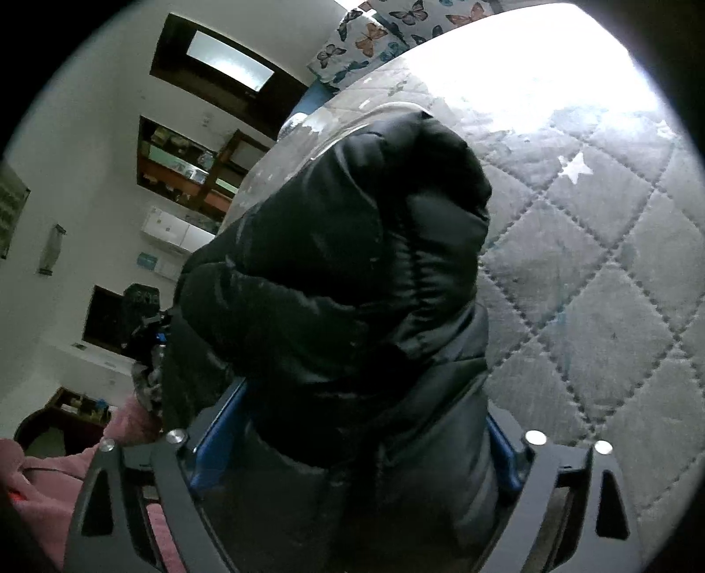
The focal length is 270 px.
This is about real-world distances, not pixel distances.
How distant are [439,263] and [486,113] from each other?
15.1 centimetres

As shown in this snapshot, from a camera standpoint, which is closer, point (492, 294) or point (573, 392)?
point (573, 392)

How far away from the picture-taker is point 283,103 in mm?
1680

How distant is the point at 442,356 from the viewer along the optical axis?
8.4 cm

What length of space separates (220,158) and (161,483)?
8.696 ft

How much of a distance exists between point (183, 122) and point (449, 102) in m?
2.854

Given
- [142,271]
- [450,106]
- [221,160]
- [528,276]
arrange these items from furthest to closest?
[142,271] → [221,160] → [450,106] → [528,276]

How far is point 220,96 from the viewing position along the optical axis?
160.5 cm

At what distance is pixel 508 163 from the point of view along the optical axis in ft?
0.384

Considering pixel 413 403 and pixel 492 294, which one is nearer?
pixel 413 403

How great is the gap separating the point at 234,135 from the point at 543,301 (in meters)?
2.643

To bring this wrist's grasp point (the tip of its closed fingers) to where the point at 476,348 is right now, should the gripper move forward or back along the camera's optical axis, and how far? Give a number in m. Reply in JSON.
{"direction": "back", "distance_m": 0.041}

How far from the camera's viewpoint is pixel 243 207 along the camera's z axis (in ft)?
1.778

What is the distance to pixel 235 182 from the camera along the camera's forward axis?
250.9cm

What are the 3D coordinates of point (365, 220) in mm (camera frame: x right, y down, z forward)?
(3, -26, 83)

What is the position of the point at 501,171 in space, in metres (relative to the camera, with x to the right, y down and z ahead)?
(0.080, -0.072, 0.120)

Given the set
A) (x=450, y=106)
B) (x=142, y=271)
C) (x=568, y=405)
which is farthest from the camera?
(x=142, y=271)

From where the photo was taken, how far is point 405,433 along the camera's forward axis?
79 mm

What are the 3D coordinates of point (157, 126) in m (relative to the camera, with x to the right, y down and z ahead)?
(-2.108, -1.883, 1.817)

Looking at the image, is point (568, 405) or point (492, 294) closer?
point (568, 405)

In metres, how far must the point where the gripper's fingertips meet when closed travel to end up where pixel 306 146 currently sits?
0.412

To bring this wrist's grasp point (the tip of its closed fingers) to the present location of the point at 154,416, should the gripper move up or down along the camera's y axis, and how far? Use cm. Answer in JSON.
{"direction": "down", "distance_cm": 16.7}

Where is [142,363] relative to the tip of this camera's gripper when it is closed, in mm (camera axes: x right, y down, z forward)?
(-376, 71, 230)

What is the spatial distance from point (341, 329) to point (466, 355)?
0.043 metres

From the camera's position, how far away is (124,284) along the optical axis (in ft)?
9.171

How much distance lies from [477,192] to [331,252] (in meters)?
0.056

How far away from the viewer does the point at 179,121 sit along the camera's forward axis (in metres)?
1.766
